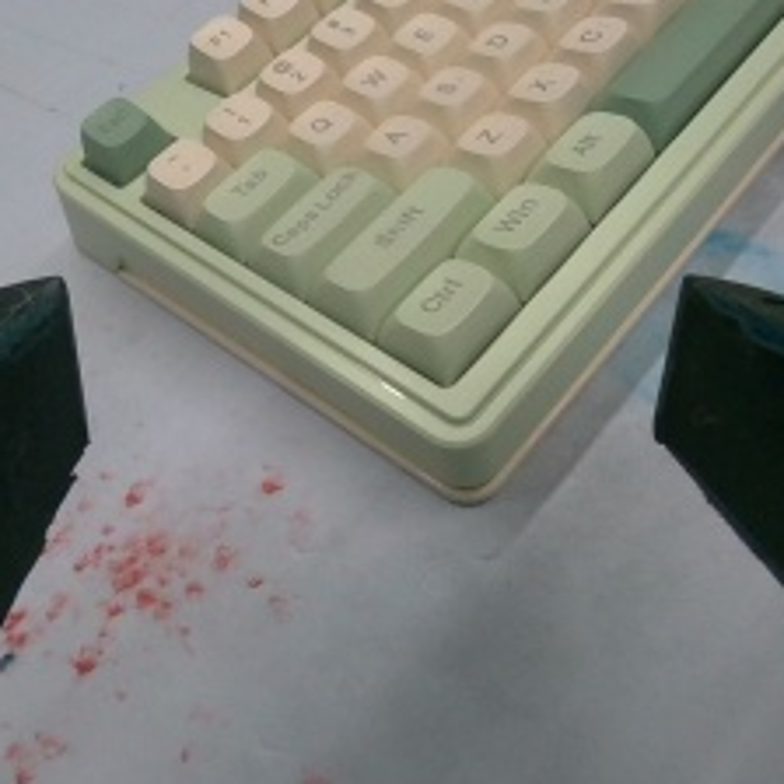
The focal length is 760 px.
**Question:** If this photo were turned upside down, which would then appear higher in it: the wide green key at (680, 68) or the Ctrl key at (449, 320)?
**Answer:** the Ctrl key

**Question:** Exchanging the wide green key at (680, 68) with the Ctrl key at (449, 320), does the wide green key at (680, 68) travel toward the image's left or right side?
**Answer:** left

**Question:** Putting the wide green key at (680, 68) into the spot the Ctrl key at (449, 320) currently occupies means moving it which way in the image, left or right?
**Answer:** left

